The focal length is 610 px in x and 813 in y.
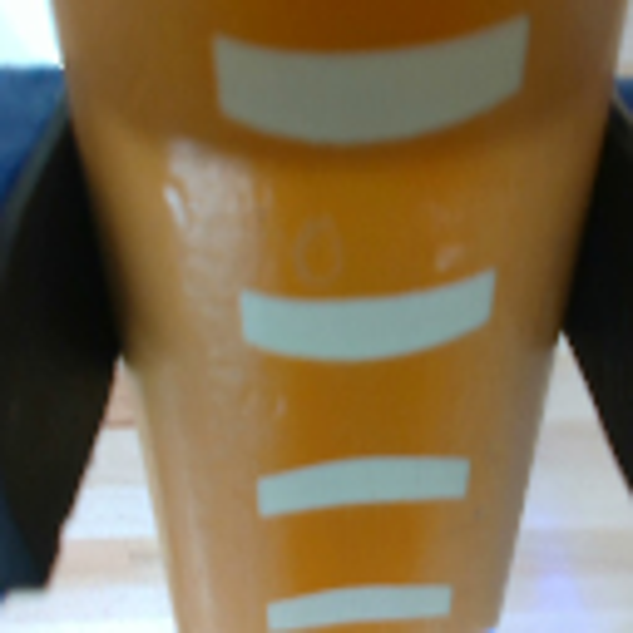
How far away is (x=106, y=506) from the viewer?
372 millimetres

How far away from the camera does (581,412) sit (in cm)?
32.2

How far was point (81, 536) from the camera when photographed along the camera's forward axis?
1.273 feet

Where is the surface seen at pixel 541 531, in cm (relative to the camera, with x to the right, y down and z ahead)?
(13.9, 10.0, 38.1)

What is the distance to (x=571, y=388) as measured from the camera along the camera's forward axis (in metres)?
0.31

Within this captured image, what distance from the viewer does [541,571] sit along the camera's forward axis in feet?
1.33

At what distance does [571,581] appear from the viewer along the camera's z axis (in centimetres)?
41.0

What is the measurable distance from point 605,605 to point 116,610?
342 mm

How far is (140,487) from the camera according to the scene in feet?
1.19

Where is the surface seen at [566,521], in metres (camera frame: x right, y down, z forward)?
(0.151, 0.094, 0.374)

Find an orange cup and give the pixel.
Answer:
[348, 323]

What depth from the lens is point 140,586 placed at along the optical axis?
41.9 cm
